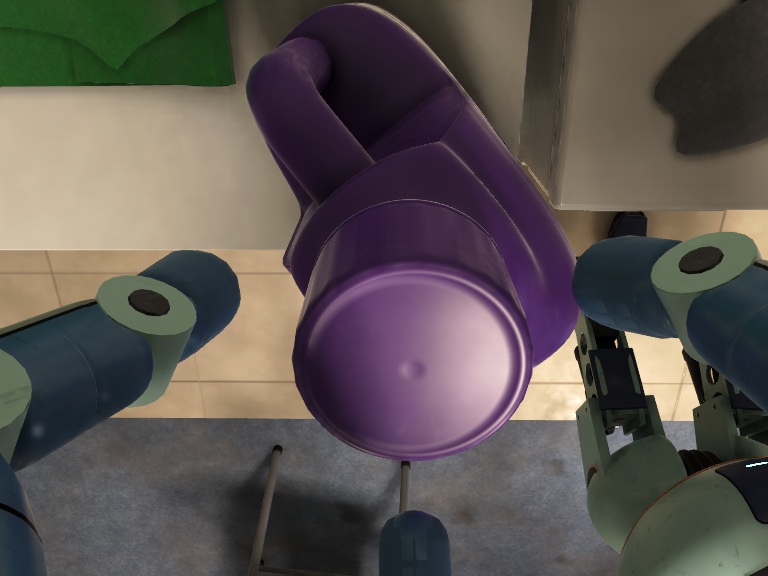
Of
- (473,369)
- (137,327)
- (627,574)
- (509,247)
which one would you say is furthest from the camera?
(627,574)

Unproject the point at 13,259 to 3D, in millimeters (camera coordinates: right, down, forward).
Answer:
(-860, -66, 1388)

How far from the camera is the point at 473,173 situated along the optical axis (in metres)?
0.183

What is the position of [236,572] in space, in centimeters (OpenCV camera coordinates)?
(-45.4, 87.6, 184.0)

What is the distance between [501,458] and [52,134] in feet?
4.760

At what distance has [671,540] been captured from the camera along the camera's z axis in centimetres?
60.1

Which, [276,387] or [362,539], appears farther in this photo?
[362,539]

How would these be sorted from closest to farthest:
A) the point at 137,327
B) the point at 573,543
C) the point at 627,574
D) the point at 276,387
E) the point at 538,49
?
1. the point at 137,327
2. the point at 538,49
3. the point at 627,574
4. the point at 276,387
5. the point at 573,543

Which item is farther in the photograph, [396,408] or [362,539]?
[362,539]

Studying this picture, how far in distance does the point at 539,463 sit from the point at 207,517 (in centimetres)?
96.3

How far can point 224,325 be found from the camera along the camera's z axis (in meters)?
0.119

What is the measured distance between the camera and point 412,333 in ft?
0.442

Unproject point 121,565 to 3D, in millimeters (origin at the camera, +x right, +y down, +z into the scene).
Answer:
(-806, 852, 1835)

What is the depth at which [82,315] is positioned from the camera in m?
0.089

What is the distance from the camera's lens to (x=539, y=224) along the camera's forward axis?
208mm

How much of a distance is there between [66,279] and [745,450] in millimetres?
1393

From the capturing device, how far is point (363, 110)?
26.4cm

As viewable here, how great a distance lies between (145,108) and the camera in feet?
1.292

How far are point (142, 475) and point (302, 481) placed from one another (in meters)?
0.449

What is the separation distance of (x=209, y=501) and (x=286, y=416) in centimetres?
39.2

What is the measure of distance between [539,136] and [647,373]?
47.30 inches

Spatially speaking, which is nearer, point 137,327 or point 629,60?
point 137,327

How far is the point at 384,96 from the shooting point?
0.856 ft
